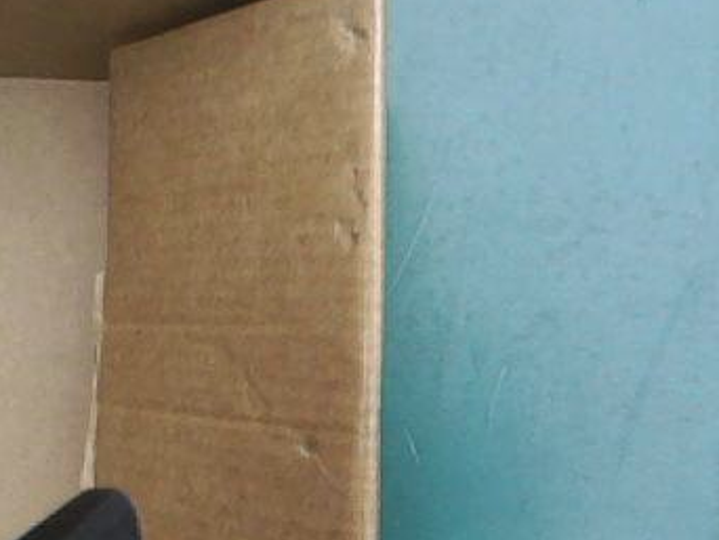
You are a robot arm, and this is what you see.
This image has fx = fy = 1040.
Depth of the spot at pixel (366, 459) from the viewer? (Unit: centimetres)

Roughly 20.7 centimetres.

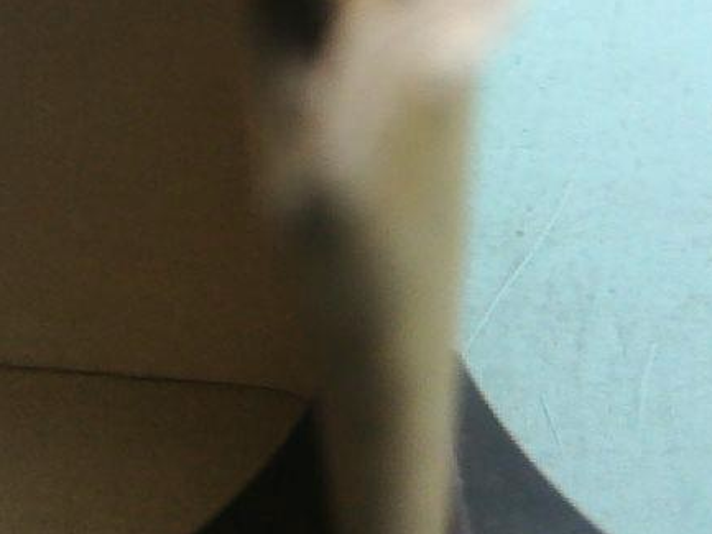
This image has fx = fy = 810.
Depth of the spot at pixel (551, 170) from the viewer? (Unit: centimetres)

Roughly 24.4 centimetres.

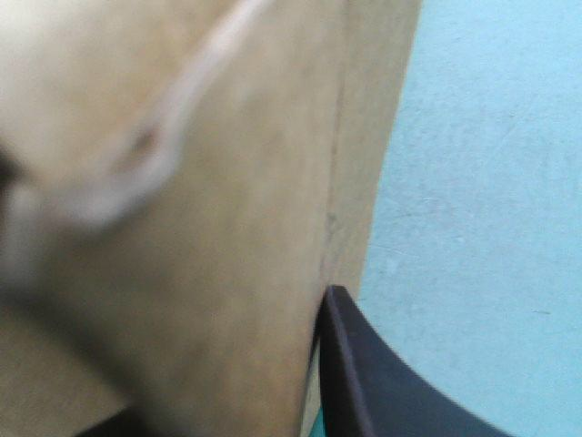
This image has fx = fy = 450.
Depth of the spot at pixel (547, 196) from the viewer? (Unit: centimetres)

Roughly 23.1 centimetres.

